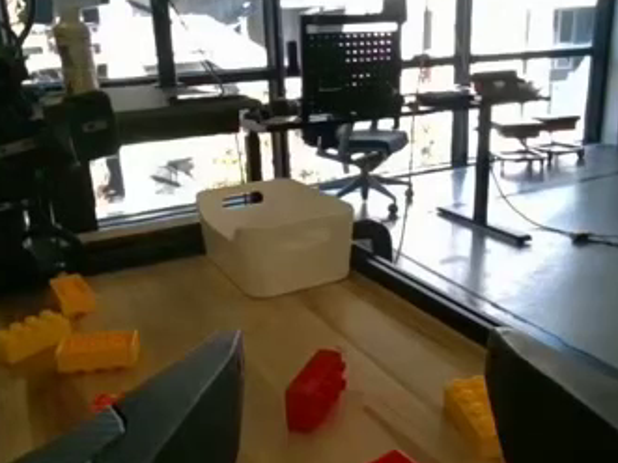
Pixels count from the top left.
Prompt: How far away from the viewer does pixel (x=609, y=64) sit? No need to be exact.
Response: About 462 centimetres.

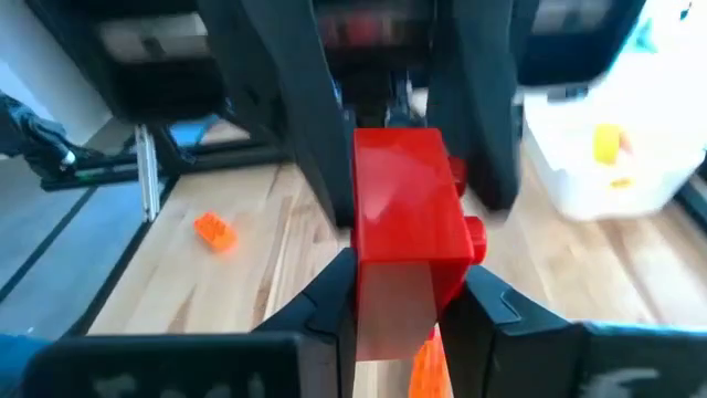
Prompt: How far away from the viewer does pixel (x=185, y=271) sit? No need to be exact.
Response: About 48 centimetres.

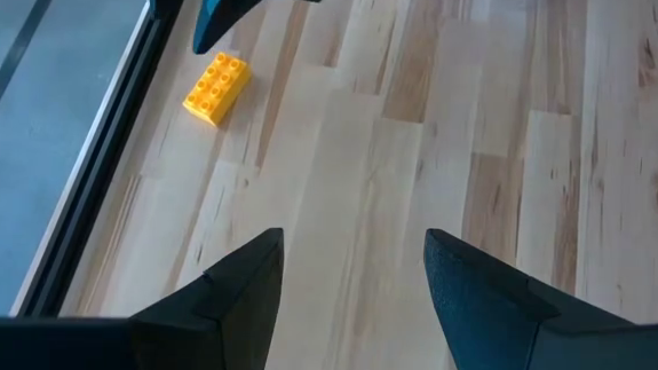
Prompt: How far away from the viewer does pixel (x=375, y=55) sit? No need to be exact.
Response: About 36 centimetres.

